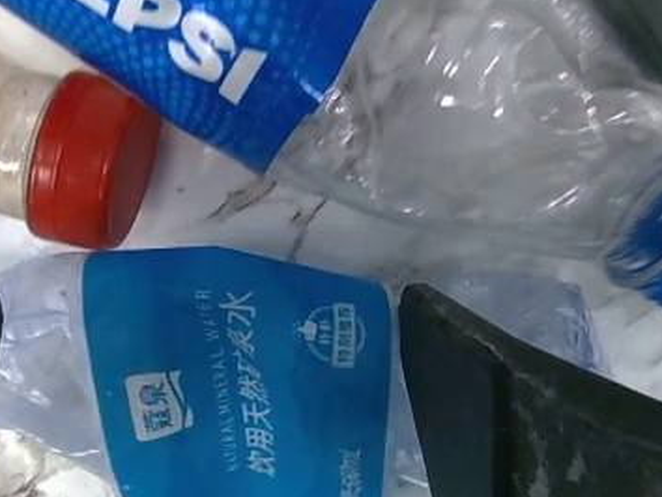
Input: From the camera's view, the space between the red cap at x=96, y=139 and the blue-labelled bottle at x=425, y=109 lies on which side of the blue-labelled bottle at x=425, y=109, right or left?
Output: left
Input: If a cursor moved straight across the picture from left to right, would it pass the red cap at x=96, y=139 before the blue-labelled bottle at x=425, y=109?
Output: yes
